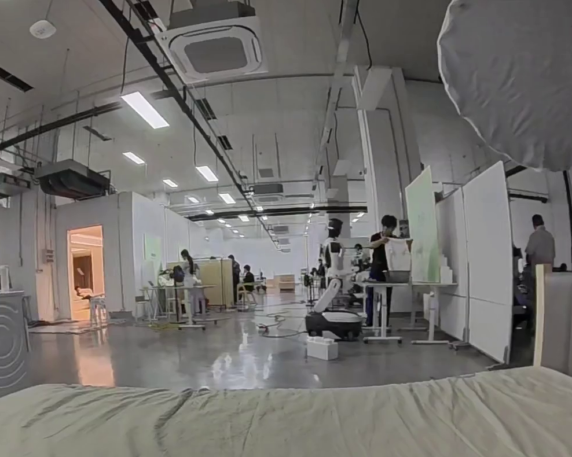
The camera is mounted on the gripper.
Query: What's the z-distance of the spot at pixel (336, 316) from the camera? [m]
Result: 3.98m
Query: In this image, which is closer: the spot at pixel (286, 126) or the spot at pixel (240, 48)?
Result: The spot at pixel (240, 48)
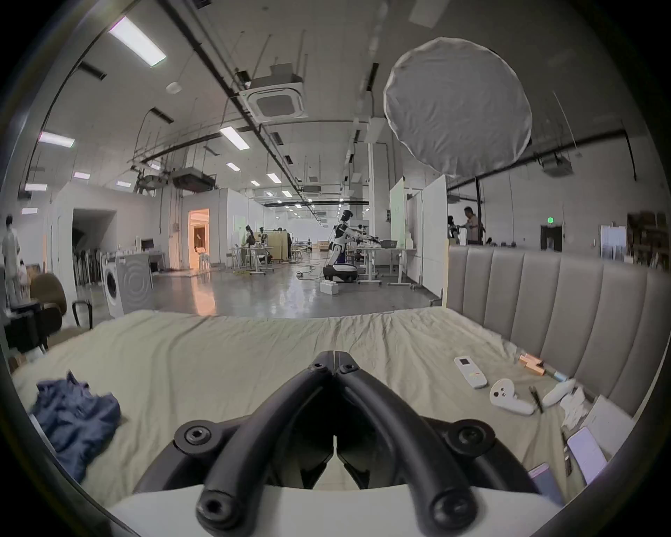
Query: What's the z-distance of the spot at pixel (479, 348) from the camera? [m]
Result: 0.54m
Query: In this image, which is closer: the spot at pixel (200, 272) or the spot at pixel (406, 219)?
Result: The spot at pixel (406, 219)
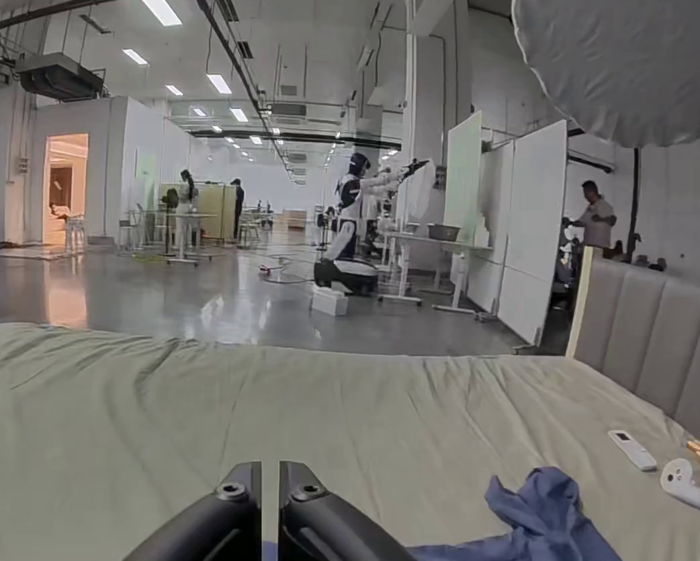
Query: What's the z-distance of the spot at pixel (35, 266) from the camera? [m]
Result: 4.11m
Query: In this image, which is closer: the spot at pixel (114, 336) or the spot at pixel (112, 317)?
Result: The spot at pixel (114, 336)
